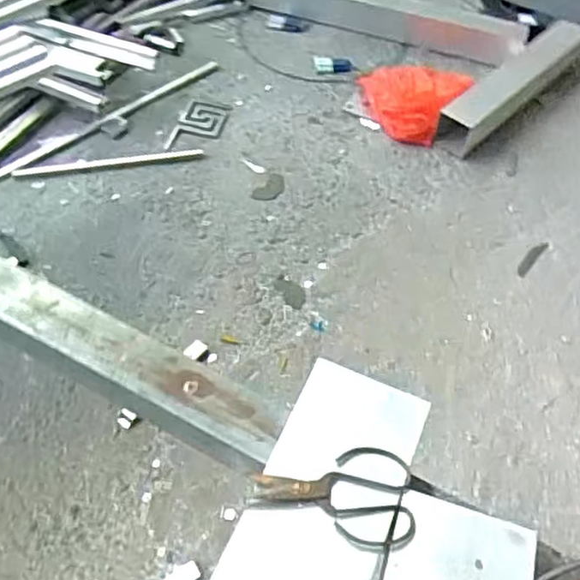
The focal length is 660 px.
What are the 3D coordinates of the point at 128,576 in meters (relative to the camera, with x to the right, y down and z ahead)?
(-0.275, 0.489, 1.133)

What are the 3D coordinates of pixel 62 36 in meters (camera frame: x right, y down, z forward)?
(-0.605, -0.677, 1.768)

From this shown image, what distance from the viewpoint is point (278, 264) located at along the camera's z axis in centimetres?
156.6

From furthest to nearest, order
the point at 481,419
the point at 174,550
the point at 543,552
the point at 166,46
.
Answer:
the point at 166,46
the point at 481,419
the point at 174,550
the point at 543,552

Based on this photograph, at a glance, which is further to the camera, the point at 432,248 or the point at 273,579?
the point at 432,248

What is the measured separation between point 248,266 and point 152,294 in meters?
0.231

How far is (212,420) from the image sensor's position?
0.826 m

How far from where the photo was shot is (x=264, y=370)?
1.375m

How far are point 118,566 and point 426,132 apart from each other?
4.458 ft

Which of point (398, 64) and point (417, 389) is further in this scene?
point (398, 64)

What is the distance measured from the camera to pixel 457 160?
70.85 inches

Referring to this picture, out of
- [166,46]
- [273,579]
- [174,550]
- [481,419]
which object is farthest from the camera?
[166,46]

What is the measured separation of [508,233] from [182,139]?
2.935 feet

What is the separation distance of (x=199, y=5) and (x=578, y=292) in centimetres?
148.5

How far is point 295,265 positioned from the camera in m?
1.558

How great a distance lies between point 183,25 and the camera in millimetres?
2095

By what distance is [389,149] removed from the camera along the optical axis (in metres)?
1.848

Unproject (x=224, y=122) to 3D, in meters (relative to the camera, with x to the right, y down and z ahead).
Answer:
(-0.186, -0.472, 1.866)

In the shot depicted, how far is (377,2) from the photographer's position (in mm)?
2113

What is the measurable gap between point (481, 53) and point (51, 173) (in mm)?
1365

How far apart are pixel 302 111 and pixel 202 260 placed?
62.7cm

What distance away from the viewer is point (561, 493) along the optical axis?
4.124 ft

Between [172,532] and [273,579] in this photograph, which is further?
[172,532]
